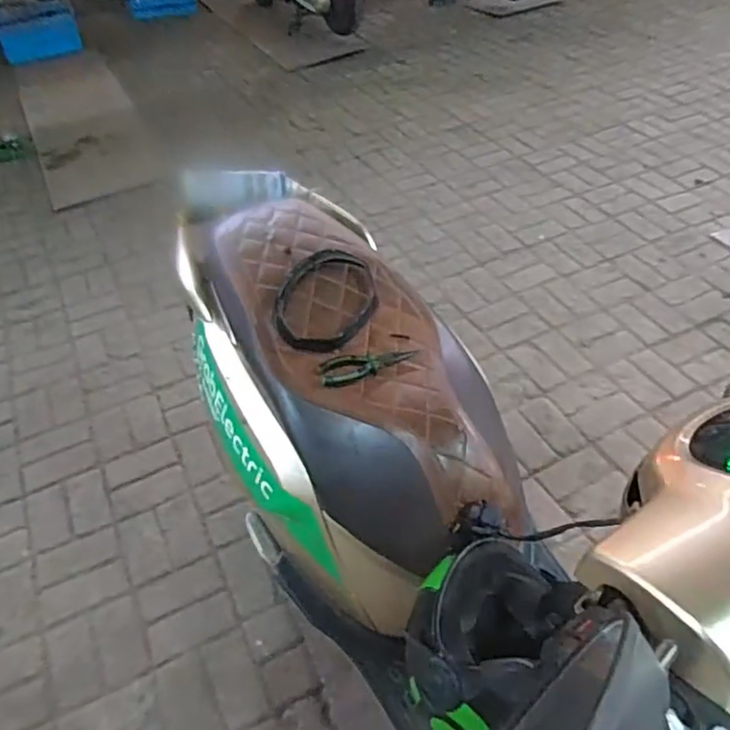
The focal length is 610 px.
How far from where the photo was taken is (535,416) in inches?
72.58

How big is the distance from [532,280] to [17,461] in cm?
186.4

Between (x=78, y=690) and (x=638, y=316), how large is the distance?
6.463ft

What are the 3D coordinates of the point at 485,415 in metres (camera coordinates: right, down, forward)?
(0.200, 0.083, 1.020)

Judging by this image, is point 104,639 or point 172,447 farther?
point 172,447

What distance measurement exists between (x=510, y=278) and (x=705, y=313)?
0.674 metres

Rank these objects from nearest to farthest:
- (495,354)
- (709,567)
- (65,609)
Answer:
1. (709,567)
2. (65,609)
3. (495,354)

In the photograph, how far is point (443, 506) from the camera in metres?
0.831

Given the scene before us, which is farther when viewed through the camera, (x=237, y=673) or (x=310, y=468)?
(x=237, y=673)

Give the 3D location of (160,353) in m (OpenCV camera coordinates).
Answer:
(-0.731, -0.043, 2.193)

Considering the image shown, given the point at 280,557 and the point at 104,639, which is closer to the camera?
the point at 280,557

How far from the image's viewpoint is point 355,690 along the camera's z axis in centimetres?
134.0

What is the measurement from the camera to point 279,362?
3.199ft

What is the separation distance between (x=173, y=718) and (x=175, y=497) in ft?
1.918

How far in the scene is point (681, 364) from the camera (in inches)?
76.31

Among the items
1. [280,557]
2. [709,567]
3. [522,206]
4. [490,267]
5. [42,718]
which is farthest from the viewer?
[522,206]

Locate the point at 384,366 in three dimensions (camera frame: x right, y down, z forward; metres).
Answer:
(0.029, 0.002, 0.940)

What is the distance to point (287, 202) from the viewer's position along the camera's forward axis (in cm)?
117.0

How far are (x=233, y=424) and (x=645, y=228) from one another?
1.975 meters

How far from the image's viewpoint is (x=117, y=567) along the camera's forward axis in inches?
62.53

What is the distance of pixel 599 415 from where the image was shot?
183.6cm

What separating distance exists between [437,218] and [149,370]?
1331mm

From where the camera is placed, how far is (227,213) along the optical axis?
1.165m
